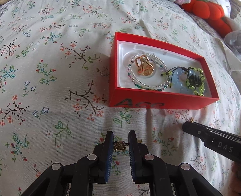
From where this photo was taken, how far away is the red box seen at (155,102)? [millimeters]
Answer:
150
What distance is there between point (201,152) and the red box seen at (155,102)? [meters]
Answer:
0.139
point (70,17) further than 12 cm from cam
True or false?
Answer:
true
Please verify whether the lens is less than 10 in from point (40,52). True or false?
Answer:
true
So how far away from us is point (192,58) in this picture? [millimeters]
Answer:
186
